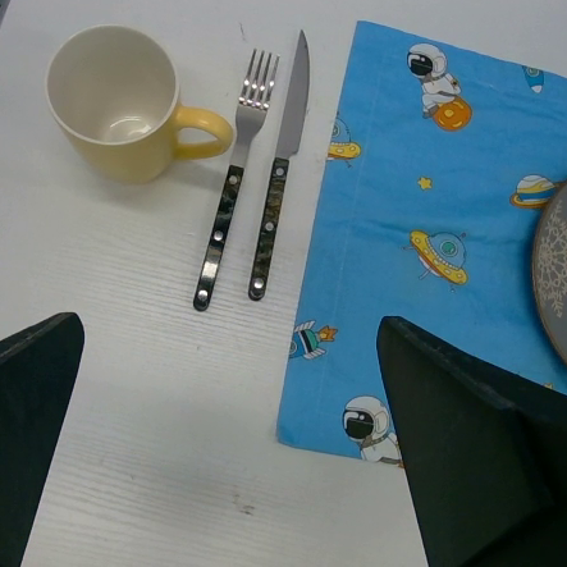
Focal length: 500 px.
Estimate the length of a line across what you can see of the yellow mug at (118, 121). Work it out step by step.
Actual span ≈ 7.9 cm
Endpoints: (81, 155), (174, 71)
Span in pixels = √((174 - 81)² + (155 - 71)²) = 125 px
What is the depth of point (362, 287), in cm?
39.3
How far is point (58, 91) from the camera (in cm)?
31.1
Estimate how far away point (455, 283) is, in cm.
40.0
